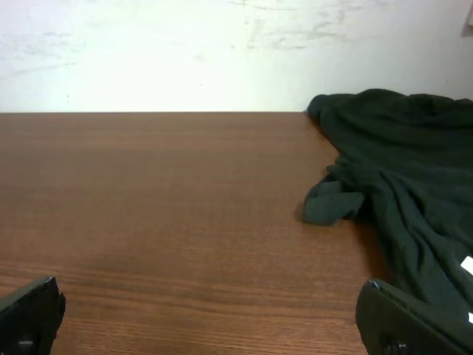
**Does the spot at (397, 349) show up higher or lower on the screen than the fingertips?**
lower

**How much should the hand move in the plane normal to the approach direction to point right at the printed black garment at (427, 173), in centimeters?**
right by 26.5, down by 8.6

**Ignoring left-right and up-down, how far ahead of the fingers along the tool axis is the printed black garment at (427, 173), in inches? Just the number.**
11.2

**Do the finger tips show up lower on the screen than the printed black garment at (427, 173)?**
yes

